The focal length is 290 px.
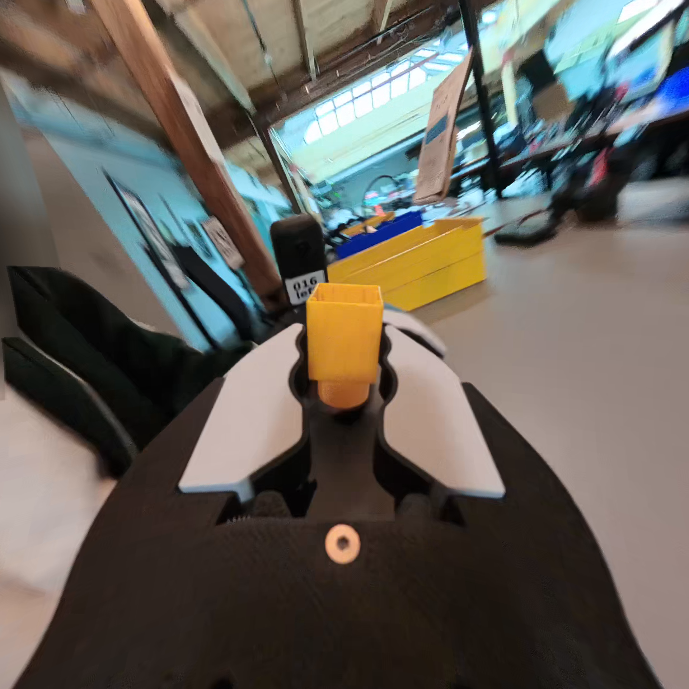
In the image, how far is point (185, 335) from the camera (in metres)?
3.901

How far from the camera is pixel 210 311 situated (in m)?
4.515

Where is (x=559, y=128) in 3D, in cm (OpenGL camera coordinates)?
(160.8, 161.0, -215.7)

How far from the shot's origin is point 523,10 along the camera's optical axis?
488.0cm

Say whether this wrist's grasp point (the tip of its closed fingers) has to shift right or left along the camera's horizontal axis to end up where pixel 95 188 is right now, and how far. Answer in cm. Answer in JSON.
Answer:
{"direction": "left", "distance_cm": 292.0}

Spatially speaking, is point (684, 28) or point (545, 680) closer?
point (545, 680)

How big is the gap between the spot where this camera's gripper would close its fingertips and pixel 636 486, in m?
0.185

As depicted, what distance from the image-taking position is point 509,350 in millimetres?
307

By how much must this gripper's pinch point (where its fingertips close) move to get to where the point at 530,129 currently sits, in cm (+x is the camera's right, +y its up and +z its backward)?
(199.1, 229.5, -295.3)

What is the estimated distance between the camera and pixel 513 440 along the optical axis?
2.95 inches

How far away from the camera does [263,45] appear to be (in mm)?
3901

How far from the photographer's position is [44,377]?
256mm

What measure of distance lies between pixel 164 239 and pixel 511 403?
3.443 ft

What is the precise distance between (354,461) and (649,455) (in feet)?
0.646

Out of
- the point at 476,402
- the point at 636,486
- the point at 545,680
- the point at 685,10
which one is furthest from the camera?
the point at 685,10

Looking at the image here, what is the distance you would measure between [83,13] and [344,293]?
4.509 m

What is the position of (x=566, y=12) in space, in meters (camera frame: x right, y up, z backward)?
(3.643, 5.451, -4.744)

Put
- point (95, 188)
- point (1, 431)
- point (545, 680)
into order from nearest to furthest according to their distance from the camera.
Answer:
1. point (545, 680)
2. point (1, 431)
3. point (95, 188)

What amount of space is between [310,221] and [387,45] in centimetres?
673.8

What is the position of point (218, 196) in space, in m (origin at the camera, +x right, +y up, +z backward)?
(-0.739, 0.870, -1.699)

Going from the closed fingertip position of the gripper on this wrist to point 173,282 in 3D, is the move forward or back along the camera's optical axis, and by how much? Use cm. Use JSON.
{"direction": "forward", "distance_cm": 63.3}

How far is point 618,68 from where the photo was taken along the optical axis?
1501 millimetres

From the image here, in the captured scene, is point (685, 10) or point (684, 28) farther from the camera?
point (684, 28)

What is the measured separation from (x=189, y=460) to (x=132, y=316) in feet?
14.259

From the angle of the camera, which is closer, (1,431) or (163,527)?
(163,527)

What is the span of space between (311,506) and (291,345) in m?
0.179

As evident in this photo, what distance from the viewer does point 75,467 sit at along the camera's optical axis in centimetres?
24.1
